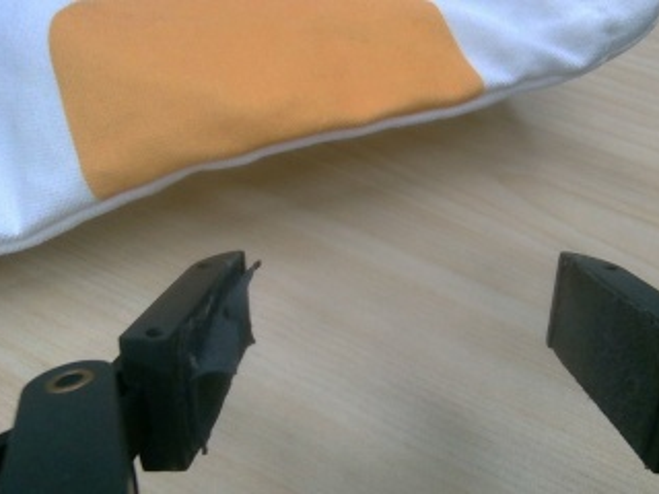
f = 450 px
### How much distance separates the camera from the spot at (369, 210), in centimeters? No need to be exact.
18

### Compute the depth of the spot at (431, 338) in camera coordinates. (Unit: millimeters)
156

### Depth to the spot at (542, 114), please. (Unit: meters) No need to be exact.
0.21

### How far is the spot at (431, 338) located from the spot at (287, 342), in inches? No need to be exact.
2

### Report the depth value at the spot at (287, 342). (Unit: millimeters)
155

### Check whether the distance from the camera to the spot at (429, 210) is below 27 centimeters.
Yes.

